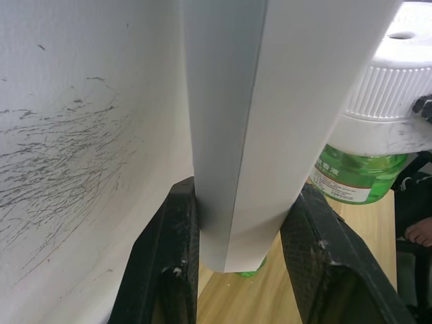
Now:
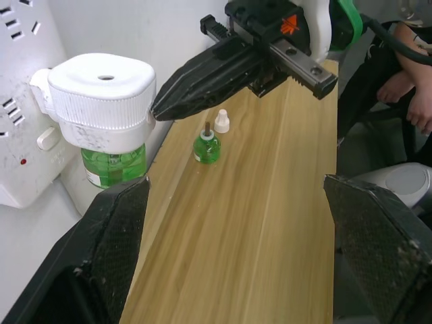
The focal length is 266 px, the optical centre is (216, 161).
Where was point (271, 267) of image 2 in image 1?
out of view
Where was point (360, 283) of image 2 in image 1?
on the gripper
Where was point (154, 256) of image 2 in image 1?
out of view
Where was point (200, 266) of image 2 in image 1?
out of view
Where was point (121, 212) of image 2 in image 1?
on the gripper
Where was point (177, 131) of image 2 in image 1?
hidden
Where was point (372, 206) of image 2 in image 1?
on the gripper
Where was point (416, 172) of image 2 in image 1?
out of view
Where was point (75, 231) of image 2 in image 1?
on the gripper
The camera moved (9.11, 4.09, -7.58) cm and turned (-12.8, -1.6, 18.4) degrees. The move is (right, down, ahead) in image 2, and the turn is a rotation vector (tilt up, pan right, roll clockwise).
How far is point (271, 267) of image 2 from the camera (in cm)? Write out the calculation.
Same point in image 1: out of view, so can't triangulate
Depth ≈ 32.8 cm
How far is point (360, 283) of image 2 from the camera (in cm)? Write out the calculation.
Same point in image 1: it moves with the camera, so can't triangulate
Depth ≈ 7.8 cm
